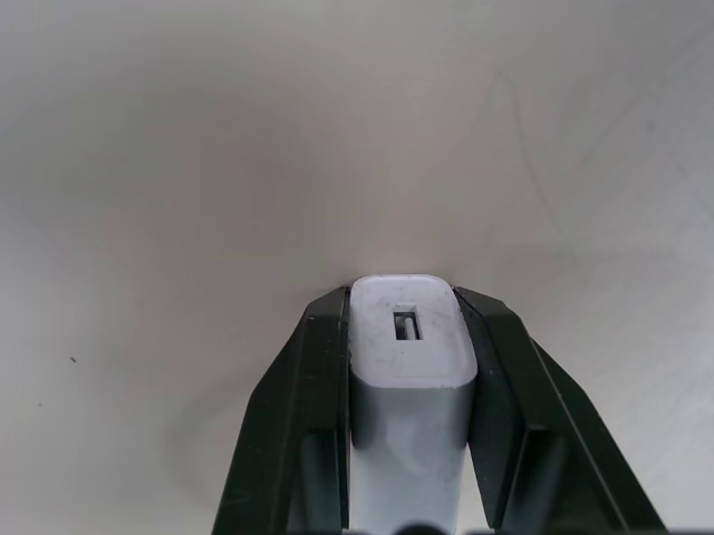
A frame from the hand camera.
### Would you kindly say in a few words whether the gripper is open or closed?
Closed around an object

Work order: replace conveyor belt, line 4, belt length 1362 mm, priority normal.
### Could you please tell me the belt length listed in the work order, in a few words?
1362 mm

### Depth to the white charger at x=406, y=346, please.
about 0.084 m

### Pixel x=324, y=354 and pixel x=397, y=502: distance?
about 0.038 m

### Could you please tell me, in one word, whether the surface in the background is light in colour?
Yes

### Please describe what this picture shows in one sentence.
Two dark gripper fingers hold a white, rounded block-shaped object with a small rectangular slot, against a plain pale surface with faint marks.

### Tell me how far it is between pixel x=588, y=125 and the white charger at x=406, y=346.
about 0.057 m

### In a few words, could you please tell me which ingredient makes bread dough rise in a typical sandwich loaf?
Yeast

